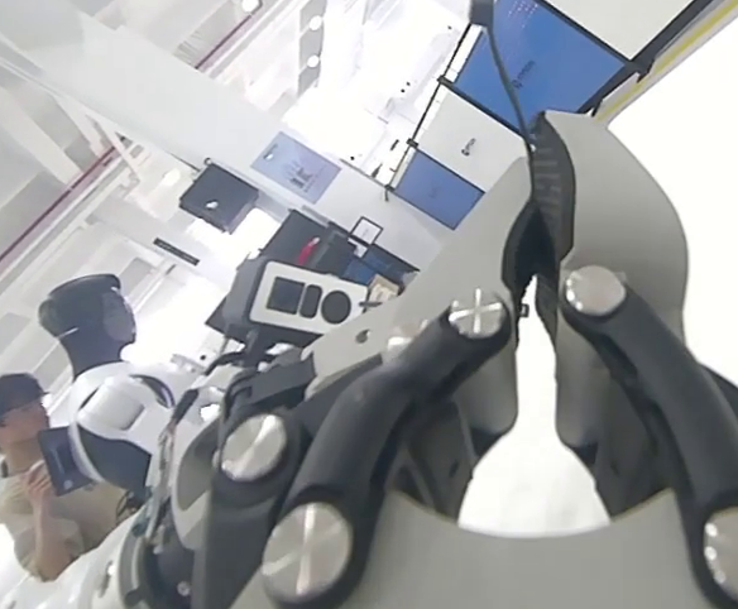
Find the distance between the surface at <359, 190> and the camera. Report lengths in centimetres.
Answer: 387.8 centimetres
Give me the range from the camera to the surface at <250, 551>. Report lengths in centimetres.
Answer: 8.0 centimetres
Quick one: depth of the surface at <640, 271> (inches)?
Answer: 3.6 inches
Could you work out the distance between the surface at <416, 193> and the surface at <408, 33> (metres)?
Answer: 2.398 metres
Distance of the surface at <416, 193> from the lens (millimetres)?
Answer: 4043 millimetres
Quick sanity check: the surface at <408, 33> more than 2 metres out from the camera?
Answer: yes
